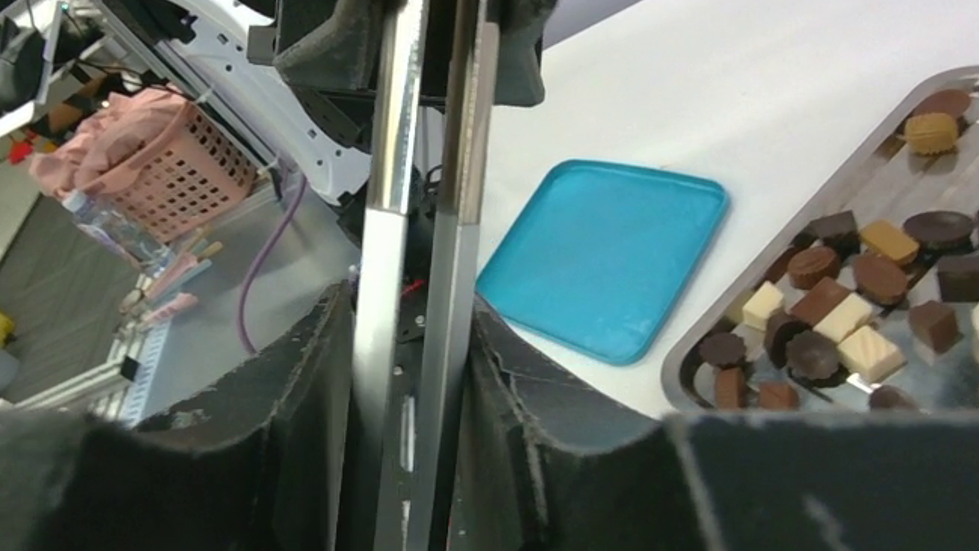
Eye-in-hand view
Q1. How far ahead of your fingertips is the chocolate at (966, 275), counting only the way the gripper faces? Round it.
A1. approximately 0.14m

Q2. Which direction and how far sideways to align the fingertips with the chocolate at (966, 275)? Round it.
A2. right: 0.34m

